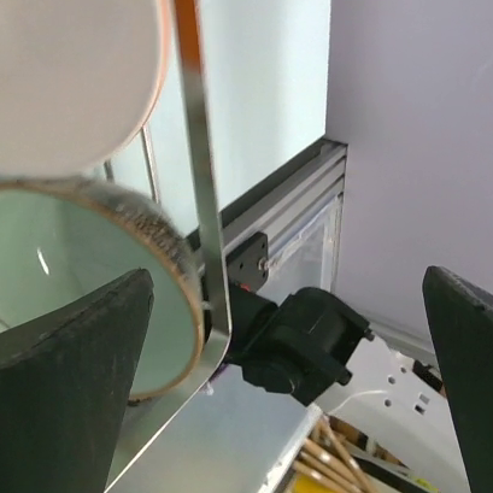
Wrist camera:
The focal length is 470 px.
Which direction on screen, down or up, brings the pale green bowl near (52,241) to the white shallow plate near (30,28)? up
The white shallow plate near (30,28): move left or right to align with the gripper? right
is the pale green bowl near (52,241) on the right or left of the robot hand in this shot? left
